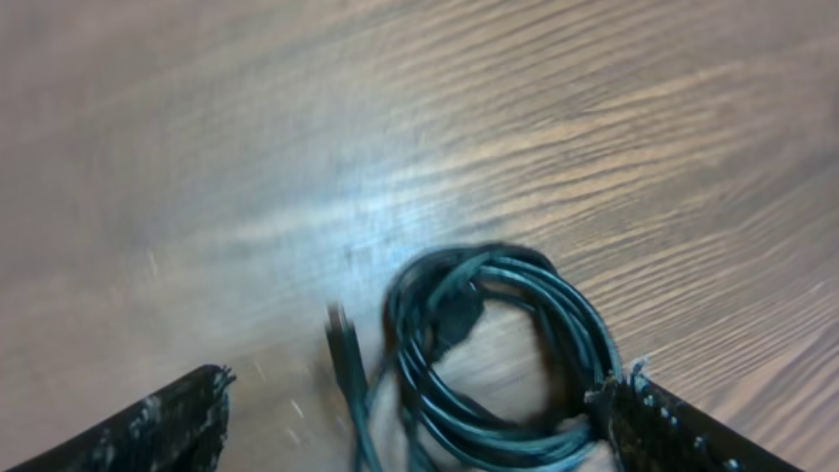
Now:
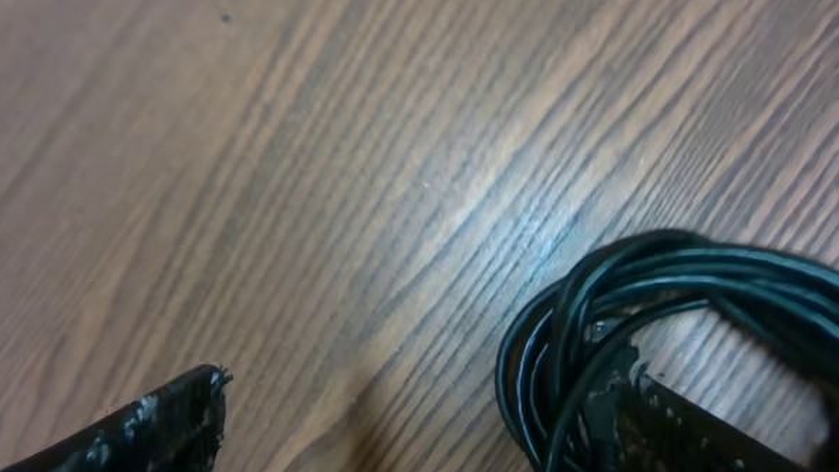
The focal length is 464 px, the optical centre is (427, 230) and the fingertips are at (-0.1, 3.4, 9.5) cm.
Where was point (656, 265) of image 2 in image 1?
[523, 269]
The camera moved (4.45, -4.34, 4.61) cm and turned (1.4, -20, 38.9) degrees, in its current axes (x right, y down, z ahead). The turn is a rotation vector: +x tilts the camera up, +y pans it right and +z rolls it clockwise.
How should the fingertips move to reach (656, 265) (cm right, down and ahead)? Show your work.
Same point in image 1: (523, 269)
Lens distortion: small
With the camera's turn undone = (523, 269) rotated by (-1.4, 20, -38.9) degrees = (708, 148)
Disparity in y = 148 - 265 = -117 px
Pixels from centre = 148 - 230 = -82 px
Depth = (focal length × move down - pixels from centre × move ahead) / disparity = (464 × (-4.34) - (-82) × 4.61) / (-117) = (-2013.76 - (-378.02)) / (-117) = -1635.74 / (-117) = 14.0 cm
Right of the camera = (x - centre x) × depth / focal length = (656 - 427) × 14.0 / 464 = 6.9 cm
Down from the camera = (y - centre y) × depth / focal length = (265 - 230) × 14.0 / 464 = 1.1 cm
Offset = (right, down, depth) - fingertips = (6.9, 1.1, 14.0) - (-0.1, 3.4, 9.5) = (7.0, -2.3, 4.5) cm
Would closing now pinch that exact spot? no
